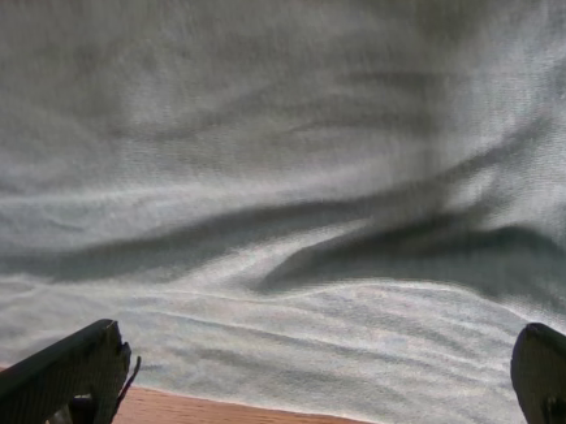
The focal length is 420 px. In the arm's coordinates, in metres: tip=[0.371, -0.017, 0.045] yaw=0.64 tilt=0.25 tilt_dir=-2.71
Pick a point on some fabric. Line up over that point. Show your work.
Fabric: pixel (332, 168)
Going straight down, the gripper lands at: (359, 234)
Error right in the image ≈ -0.010 m
Error up in the image ≈ 0.022 m
Image right, in the arm's axes = (cos(yaw), sin(yaw)) = (cos(0.64), sin(0.64)) = (0.802, 0.597)
Image up, in the arm's axes = (-sin(yaw), cos(yaw)) = (-0.597, 0.802)
Move = error right · image right + error up · image up = -0.010 · (0.802, 0.597) + 0.022 · (-0.597, 0.802) = (-0.021, 0.012) m
Goal = tip + move = (0.371, -0.017) + (-0.021, 0.012) = (0.350, -0.005) m
Length of the move = √((-0.021)² + 0.012²) = 0.024 m
Lined up to begin with (within 0.02 m)? 0.024 ≥ 0.02, so no
